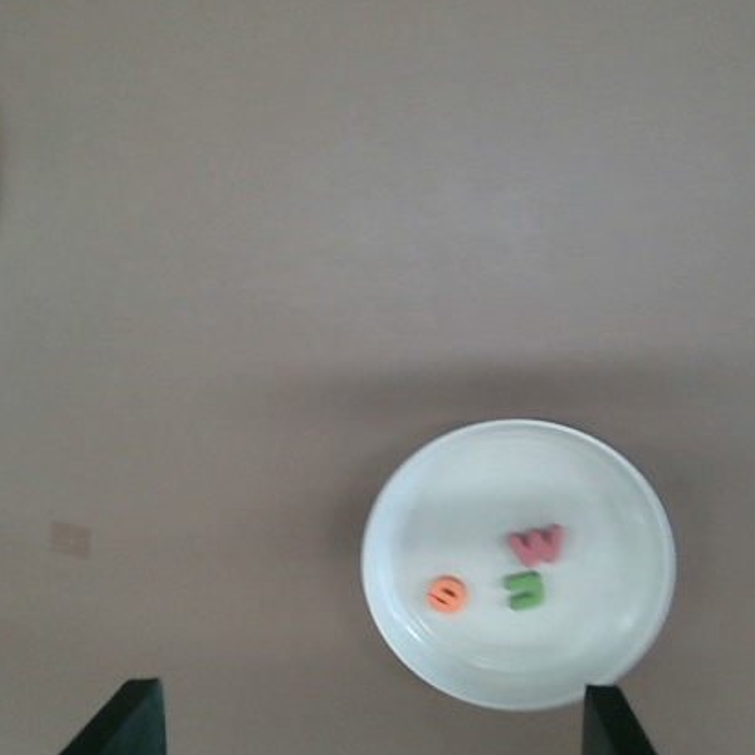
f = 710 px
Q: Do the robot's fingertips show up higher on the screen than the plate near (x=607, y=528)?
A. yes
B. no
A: B.
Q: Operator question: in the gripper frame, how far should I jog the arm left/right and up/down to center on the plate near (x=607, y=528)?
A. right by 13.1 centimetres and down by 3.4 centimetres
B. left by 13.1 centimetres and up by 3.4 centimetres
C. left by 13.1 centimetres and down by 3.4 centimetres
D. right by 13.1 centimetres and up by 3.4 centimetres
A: A.
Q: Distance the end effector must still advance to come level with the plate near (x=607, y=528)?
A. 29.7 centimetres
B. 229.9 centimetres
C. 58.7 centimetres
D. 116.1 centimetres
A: A.
